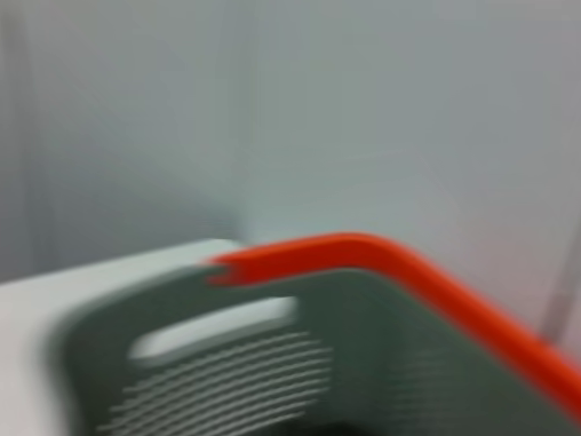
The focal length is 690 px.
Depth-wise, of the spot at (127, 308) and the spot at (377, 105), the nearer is the spot at (127, 308).
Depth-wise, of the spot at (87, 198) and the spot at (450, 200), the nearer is the spot at (450, 200).
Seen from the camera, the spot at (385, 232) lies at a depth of 56.9 cm.
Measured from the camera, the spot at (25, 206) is 69.1 cm away.
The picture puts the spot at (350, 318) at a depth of 50.2 cm.
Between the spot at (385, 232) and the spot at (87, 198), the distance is 32.9 cm.
